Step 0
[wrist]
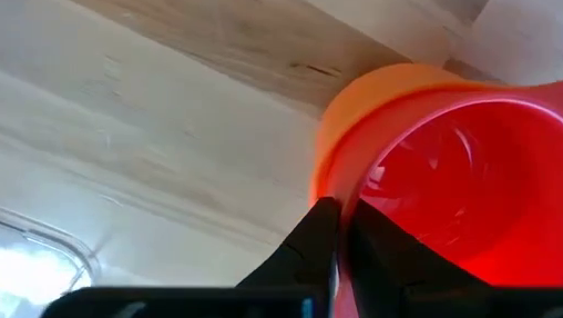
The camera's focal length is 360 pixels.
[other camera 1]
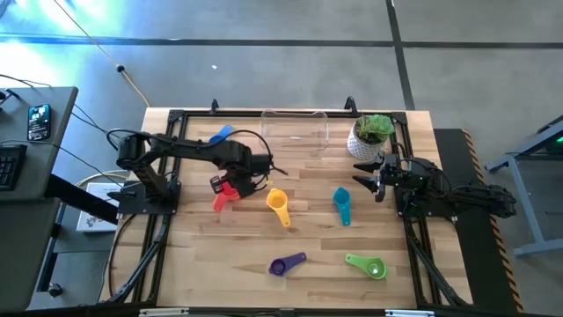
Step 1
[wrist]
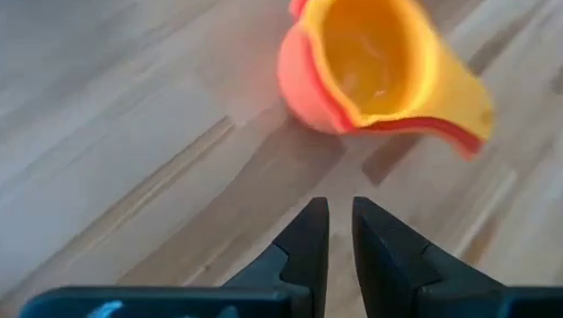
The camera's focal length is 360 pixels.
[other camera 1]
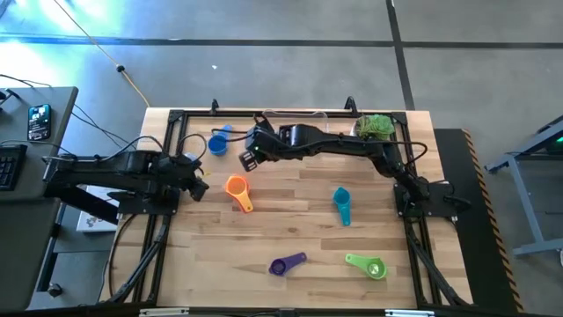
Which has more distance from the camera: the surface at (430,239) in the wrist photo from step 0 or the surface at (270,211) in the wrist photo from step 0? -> The surface at (270,211) in the wrist photo from step 0
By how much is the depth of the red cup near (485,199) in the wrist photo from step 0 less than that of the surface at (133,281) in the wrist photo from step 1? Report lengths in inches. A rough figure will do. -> 2 in
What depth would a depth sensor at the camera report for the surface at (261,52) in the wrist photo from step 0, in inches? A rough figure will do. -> 6 in
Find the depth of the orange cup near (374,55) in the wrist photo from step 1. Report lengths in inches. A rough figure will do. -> 8 in
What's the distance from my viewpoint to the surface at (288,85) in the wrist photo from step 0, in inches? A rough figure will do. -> 6 in
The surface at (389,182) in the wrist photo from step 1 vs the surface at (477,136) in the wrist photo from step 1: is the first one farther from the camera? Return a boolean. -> True
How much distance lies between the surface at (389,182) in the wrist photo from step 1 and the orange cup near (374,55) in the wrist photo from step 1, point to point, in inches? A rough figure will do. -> 3 in
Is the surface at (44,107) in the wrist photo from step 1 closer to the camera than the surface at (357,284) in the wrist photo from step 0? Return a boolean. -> False
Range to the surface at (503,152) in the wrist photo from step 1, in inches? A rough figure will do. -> 11 in
